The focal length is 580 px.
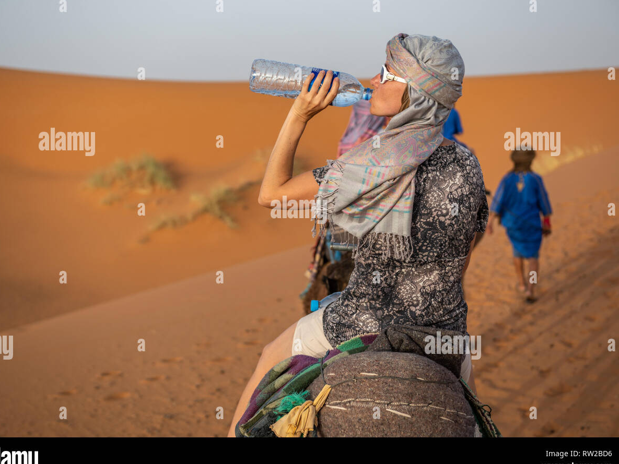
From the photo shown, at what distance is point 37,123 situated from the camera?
2412 cm

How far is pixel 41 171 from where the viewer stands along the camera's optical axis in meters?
18.0

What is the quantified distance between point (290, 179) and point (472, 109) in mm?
34400

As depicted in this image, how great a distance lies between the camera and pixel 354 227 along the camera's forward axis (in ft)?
6.73

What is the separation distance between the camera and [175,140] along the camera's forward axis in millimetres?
22250

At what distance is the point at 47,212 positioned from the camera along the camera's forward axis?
14.5 metres

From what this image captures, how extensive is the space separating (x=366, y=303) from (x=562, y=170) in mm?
16086

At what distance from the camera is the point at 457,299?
221 centimetres

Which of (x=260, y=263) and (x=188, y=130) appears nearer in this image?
(x=260, y=263)

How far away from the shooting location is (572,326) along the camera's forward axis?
23.1ft

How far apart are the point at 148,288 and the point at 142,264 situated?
3.47 feet

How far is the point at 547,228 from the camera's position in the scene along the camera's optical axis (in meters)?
7.97

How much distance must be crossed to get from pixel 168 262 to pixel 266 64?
33.4ft

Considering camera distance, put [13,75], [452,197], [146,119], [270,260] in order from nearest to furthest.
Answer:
[452,197], [270,260], [146,119], [13,75]

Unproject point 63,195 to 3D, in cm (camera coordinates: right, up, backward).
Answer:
(-669, 98, -1566)

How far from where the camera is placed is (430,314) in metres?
2.16

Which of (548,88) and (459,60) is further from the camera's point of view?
(548,88)

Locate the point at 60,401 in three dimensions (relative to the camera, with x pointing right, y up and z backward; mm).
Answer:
(-2427, -1653, -5594)

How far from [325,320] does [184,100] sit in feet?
103

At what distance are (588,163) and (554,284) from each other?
973cm

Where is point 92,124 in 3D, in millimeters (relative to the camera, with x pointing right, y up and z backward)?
(-9597, 4764, -25502)

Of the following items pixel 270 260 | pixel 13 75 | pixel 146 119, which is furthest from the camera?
pixel 13 75

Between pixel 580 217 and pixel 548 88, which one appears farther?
pixel 548 88
